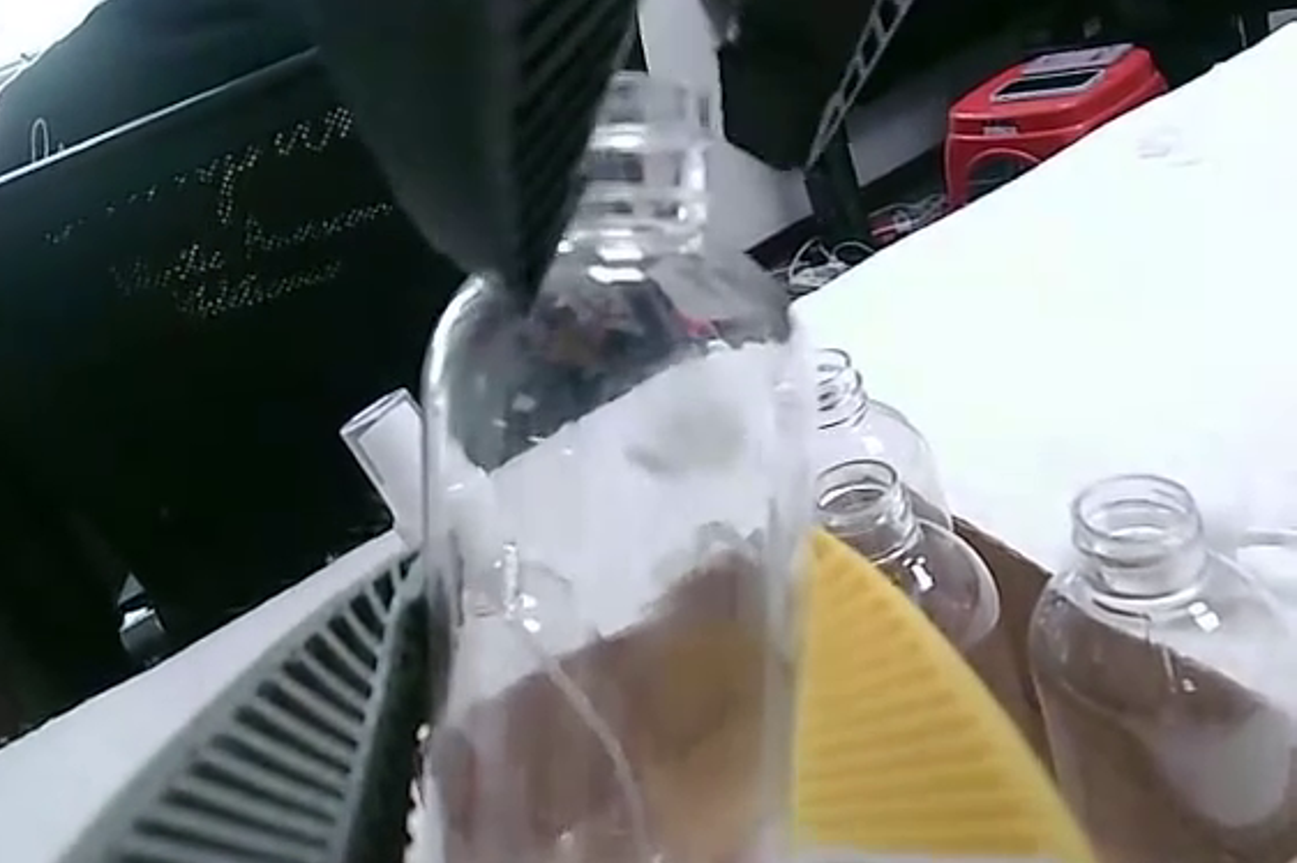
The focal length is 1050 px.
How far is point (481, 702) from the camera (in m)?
0.105
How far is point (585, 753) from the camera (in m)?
0.103
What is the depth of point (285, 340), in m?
0.600
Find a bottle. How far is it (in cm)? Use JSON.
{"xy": [617, 421], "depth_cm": 9.8}
